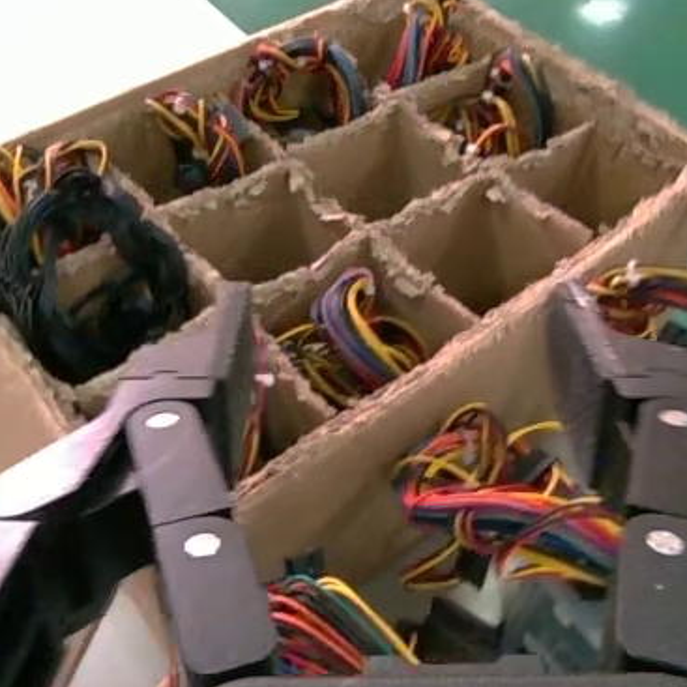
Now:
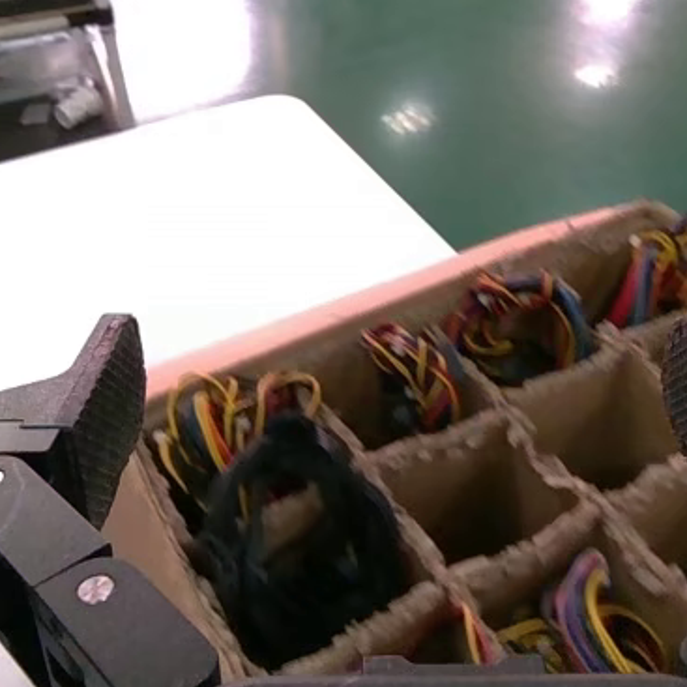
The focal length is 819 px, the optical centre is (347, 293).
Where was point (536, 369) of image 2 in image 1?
[317, 129]
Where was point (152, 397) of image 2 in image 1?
out of view
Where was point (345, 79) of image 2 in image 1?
out of view
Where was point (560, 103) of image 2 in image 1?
out of view
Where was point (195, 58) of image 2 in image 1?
out of view
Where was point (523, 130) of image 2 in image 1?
out of view
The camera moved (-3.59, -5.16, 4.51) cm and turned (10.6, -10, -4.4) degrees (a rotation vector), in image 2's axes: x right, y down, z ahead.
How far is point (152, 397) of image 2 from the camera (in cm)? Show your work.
Match in image 1: out of view, so can't triangulate
Depth by eye ~ 43.6 cm
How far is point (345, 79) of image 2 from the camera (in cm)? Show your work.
Match in image 1: out of view, so can't triangulate
Depth by eye ~ 268.6 cm
